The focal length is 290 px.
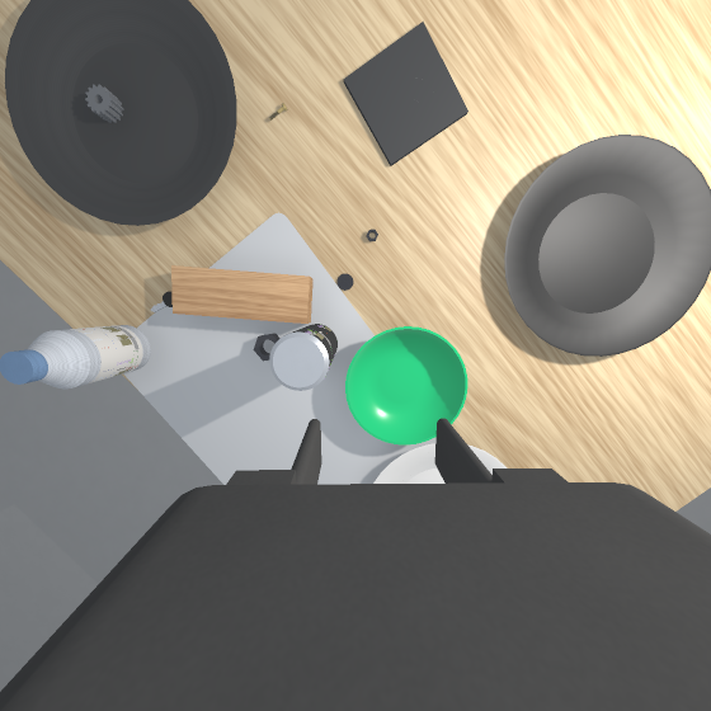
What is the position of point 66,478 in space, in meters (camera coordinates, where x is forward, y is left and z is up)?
(1.106, 1.109, -0.470)

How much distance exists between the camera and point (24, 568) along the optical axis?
1172mm

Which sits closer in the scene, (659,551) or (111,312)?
(659,551)

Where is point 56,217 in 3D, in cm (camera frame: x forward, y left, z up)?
(35.9, 37.3, 17.2)

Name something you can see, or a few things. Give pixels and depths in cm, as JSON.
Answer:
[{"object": "key", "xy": [164, 302], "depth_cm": 37.1}, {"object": "can", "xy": [304, 357], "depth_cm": 25.1}, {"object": "nut", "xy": [260, 345], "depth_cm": 37.3}, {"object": "bolt", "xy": [278, 112], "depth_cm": 33.5}, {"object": "block", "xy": [241, 295], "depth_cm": 34.4}, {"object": "bowl", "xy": [405, 385], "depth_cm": 38.9}]

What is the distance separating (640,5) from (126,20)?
1.877ft

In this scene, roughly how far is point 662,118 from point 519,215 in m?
0.206

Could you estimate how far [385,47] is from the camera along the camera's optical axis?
1.081ft

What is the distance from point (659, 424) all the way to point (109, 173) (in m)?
0.792

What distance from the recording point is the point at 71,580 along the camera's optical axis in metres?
1.182

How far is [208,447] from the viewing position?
408 millimetres

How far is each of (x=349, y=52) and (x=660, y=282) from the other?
0.469 meters

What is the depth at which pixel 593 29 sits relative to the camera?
327 mm

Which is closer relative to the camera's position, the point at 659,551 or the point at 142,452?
the point at 659,551

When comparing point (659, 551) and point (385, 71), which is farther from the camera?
point (385, 71)

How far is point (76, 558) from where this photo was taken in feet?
3.819

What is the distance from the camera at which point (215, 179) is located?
1.083 feet

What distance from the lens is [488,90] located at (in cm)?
33.7
